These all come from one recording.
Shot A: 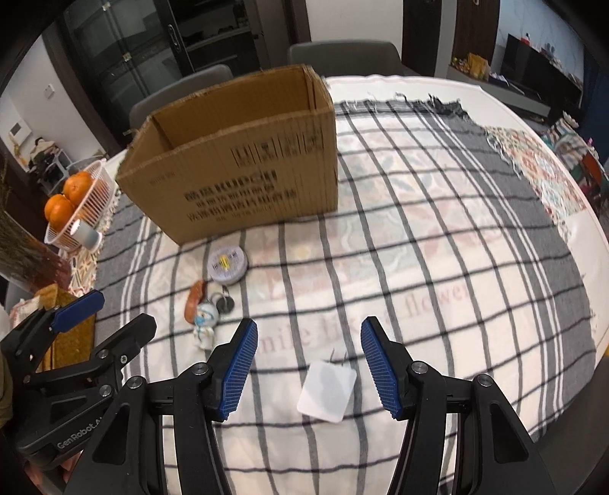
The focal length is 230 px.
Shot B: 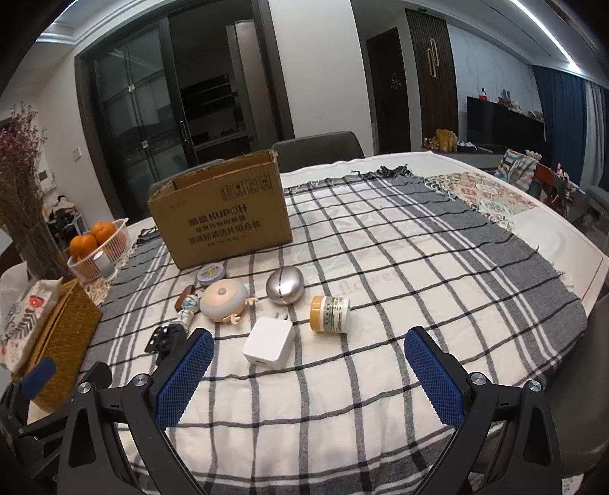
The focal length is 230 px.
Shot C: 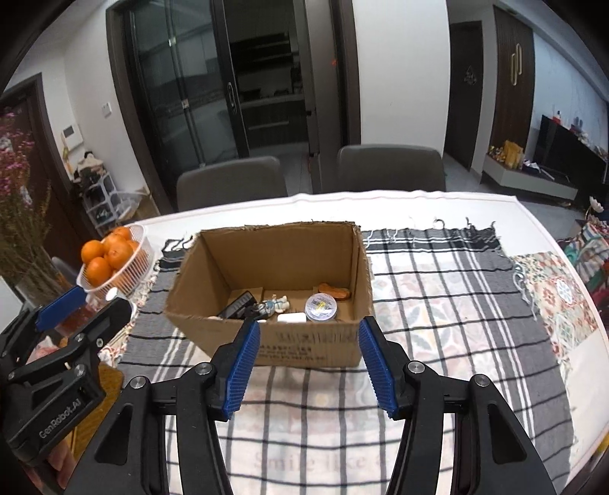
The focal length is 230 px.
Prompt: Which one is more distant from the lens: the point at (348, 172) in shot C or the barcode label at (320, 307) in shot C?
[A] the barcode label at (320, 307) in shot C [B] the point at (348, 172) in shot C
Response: B

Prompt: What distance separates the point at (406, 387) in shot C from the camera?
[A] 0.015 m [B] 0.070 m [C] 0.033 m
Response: B

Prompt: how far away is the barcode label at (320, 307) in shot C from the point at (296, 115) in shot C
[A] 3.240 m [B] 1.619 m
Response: A

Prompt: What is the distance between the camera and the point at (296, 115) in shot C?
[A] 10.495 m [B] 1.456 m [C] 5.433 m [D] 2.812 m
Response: D

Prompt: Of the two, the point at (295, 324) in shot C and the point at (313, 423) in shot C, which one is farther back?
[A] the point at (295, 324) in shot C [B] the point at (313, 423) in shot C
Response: B

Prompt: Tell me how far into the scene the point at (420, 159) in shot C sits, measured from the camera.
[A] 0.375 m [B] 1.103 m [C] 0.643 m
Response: C

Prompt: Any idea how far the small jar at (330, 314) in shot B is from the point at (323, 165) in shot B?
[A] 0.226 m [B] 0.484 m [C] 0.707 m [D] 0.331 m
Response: C

